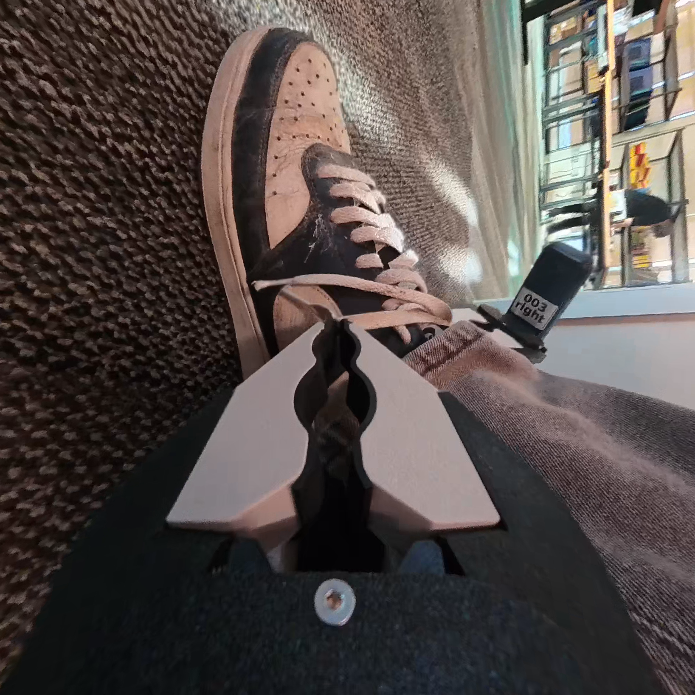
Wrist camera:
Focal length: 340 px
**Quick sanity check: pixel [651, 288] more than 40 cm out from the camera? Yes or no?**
yes

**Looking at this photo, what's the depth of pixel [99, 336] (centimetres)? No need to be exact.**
15 cm

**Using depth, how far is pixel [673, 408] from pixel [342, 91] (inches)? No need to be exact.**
14 in

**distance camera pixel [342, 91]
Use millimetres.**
330 mm

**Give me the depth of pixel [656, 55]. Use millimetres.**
4137 mm

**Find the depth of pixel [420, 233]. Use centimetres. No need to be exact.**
51 cm

